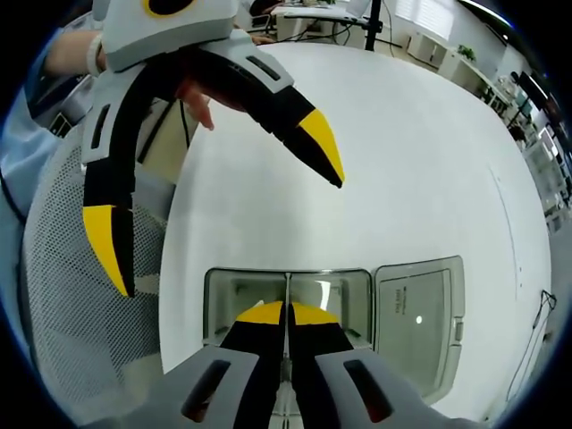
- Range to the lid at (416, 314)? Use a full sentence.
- The depth of the lid at (416, 314) is 11.7 cm.
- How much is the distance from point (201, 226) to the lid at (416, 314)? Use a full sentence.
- distance from point (201, 226) to the lid at (416, 314) is roughly 21.9 cm
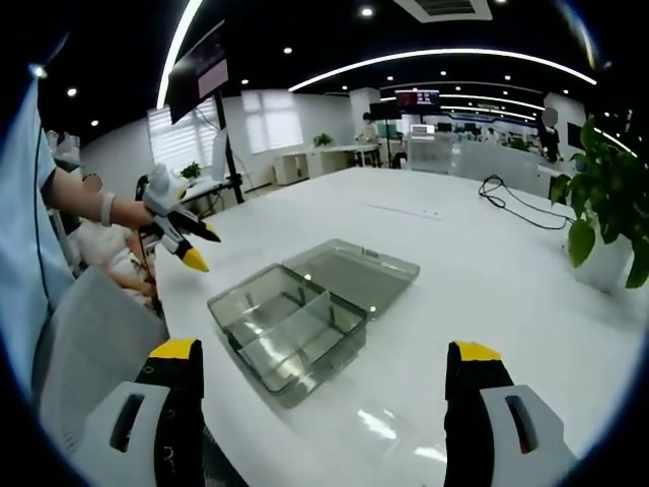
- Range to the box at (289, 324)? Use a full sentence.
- The depth of the box at (289, 324) is 19.7 cm.
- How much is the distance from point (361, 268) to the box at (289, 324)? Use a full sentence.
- distance from point (361, 268) to the box at (289, 324) is roughly 13.9 cm
